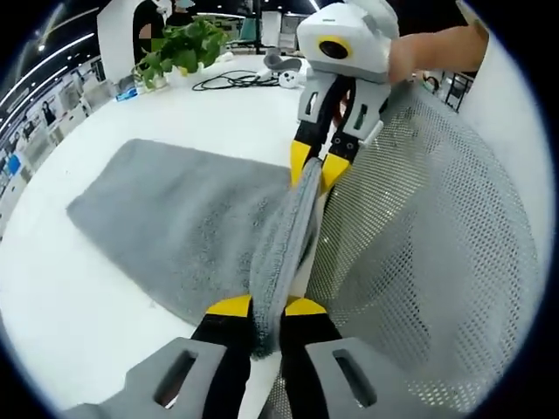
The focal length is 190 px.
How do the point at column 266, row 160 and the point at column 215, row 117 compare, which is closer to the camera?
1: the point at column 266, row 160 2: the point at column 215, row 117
1
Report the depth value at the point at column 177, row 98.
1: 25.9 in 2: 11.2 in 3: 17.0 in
3
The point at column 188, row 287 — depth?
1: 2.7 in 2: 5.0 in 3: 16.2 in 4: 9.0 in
2
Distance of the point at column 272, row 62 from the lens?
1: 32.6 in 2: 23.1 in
2
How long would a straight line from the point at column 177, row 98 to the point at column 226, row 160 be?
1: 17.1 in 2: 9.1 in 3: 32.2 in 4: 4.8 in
1
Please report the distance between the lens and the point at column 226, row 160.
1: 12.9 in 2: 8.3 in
2
